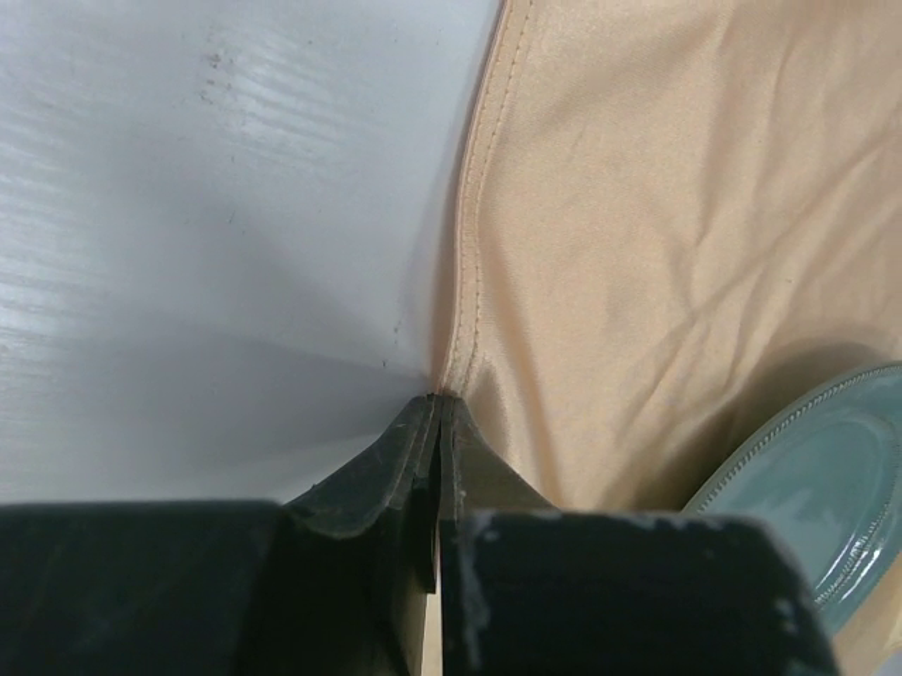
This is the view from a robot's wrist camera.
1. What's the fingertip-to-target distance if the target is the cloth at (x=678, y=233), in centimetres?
The distance from the fingertips to the cloth is 9.0 cm.
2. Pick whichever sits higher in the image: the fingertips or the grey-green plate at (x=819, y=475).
The fingertips are higher in the image.
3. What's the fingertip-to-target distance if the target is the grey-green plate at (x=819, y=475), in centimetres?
The distance from the fingertips to the grey-green plate is 20.5 cm.
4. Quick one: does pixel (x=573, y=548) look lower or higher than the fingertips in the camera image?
In the camera image, pixel (x=573, y=548) appears lower than the fingertips.
